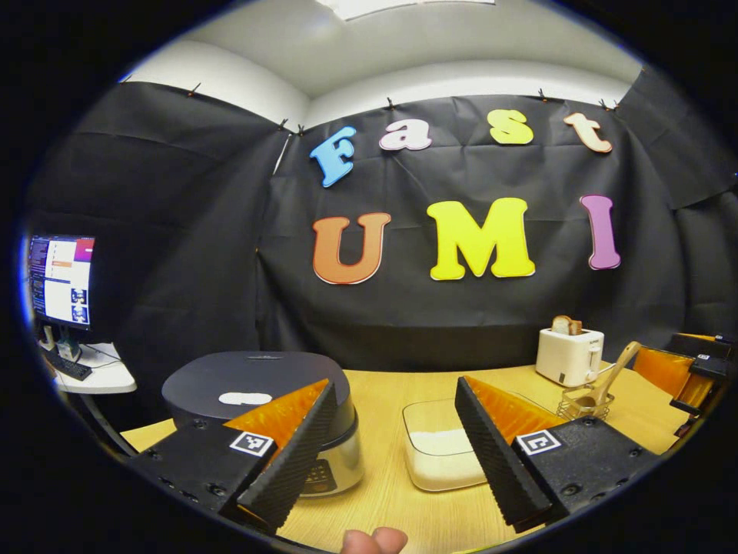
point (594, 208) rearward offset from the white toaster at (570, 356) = 7.3 centimetres
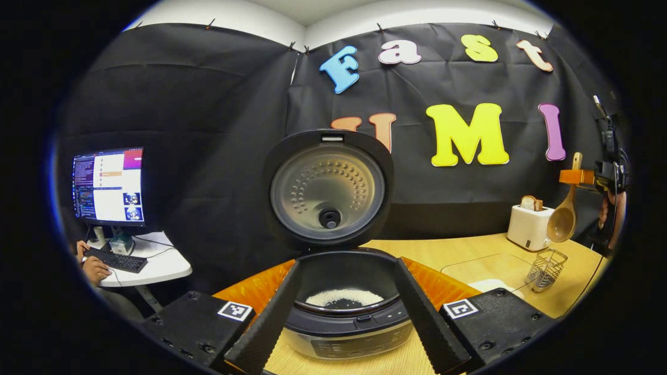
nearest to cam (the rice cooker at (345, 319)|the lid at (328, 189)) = The rice cooker
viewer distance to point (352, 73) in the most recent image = 83.2 centimetres
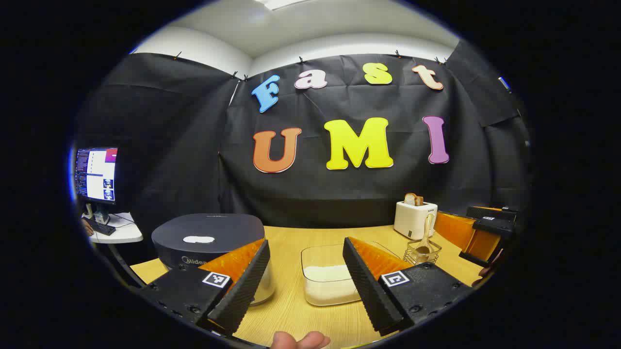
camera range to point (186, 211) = 70.5 centimetres
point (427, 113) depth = 54.5 centimetres
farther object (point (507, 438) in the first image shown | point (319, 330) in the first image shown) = Point (319, 330) in the first image shown
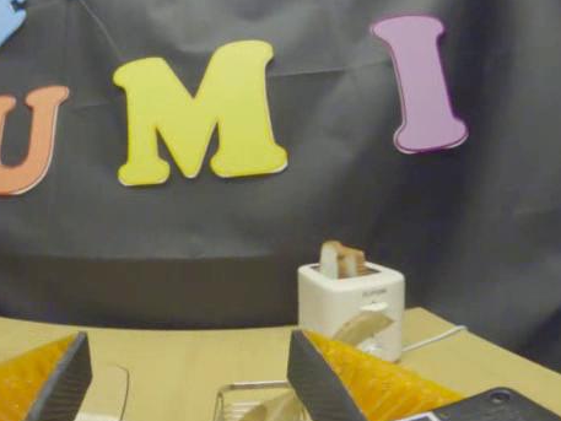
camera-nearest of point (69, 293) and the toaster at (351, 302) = The toaster at (351, 302)
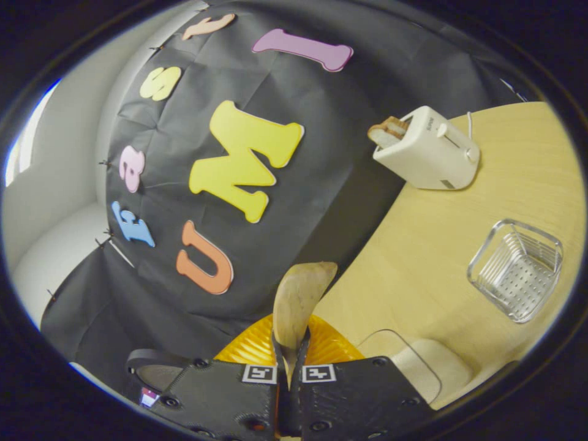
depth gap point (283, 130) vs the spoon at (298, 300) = 43.2 centimetres
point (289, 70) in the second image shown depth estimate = 97.7 centimetres
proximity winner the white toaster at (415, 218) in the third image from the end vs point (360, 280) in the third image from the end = Point (360, 280) in the third image from the end
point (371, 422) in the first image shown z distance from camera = 42.2 centimetres
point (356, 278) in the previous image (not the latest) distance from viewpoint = 60.0 centimetres
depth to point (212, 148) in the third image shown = 88.1 centimetres
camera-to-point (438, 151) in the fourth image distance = 74.8 centimetres
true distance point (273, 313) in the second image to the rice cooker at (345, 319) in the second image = 13.5 centimetres
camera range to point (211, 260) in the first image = 82.5 centimetres
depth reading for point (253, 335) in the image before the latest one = 76.6 centimetres
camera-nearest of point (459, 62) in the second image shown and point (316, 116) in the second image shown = Point (459, 62) in the second image shown
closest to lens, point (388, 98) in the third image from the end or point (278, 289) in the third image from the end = Point (278, 289) in the third image from the end
